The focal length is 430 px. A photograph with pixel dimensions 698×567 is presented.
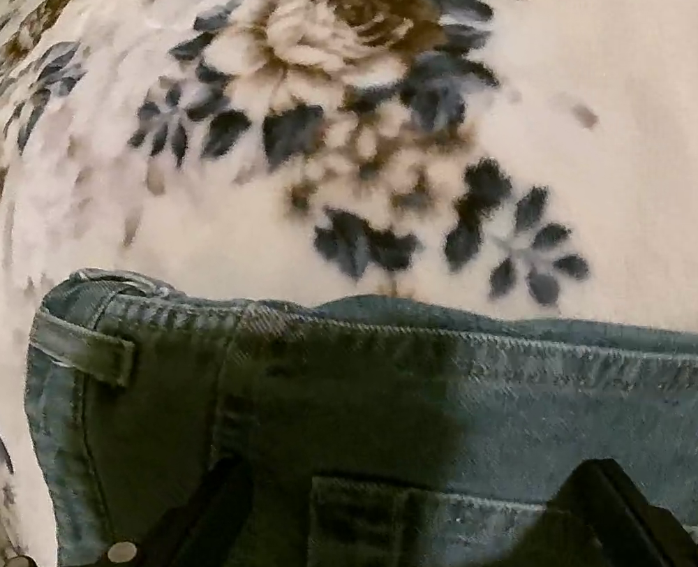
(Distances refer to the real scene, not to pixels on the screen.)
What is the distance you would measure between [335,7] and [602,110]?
0.126 m

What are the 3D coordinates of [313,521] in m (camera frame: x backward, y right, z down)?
(-0.112, -0.012, 0.069)

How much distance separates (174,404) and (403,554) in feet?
0.267

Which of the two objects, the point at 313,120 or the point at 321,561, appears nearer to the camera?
the point at 321,561

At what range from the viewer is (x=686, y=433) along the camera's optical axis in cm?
8.8

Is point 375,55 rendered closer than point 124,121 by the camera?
Yes

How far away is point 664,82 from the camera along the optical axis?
12.3cm

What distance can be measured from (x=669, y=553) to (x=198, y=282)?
0.154 meters

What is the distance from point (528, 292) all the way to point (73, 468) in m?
0.172

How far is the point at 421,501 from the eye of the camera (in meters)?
0.106

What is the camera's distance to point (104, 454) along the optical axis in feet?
0.409

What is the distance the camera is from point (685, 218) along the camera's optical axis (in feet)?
0.357

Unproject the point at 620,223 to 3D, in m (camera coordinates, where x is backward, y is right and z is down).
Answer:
(-0.114, 0.083, -0.022)

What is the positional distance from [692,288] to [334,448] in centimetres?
12.1

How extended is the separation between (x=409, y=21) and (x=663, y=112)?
0.109 meters

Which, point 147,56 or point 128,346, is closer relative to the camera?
point 128,346

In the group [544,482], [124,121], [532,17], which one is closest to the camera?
[544,482]

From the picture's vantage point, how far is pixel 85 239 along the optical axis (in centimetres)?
16.7

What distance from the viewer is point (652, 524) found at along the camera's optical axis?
0.062 m

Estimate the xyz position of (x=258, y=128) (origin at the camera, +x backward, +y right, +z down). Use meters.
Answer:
(-0.156, -0.036, -0.060)

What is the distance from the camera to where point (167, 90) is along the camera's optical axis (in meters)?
0.179

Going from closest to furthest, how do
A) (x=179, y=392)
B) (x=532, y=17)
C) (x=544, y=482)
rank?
(x=544, y=482), (x=179, y=392), (x=532, y=17)

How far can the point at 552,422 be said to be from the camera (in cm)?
9.8
